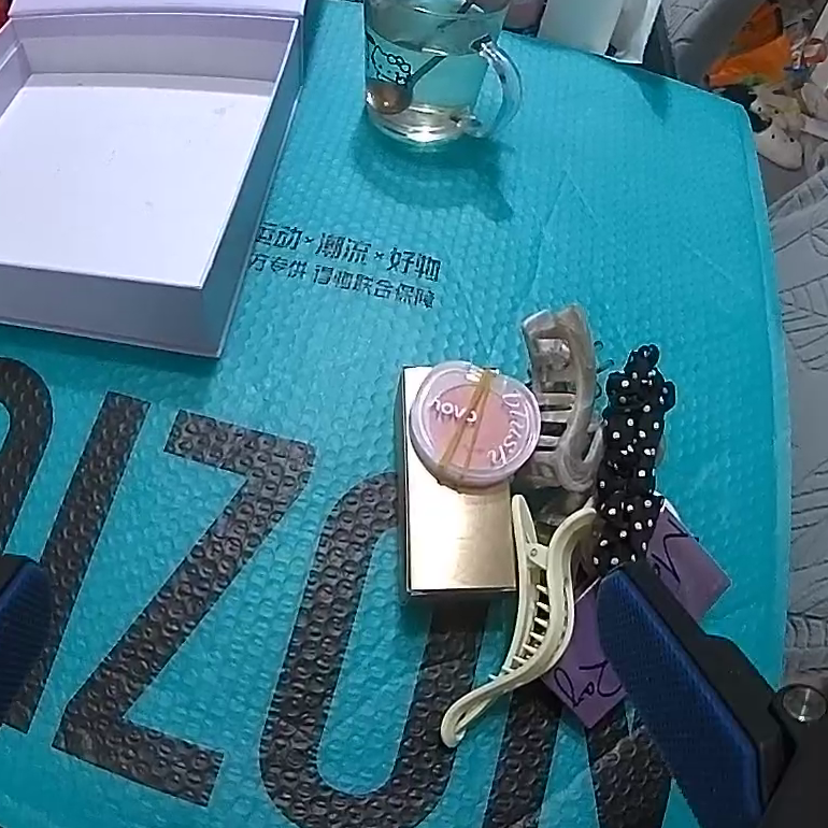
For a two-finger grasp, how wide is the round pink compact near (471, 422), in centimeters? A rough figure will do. 5 centimeters
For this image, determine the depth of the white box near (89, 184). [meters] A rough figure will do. 0.38 meters
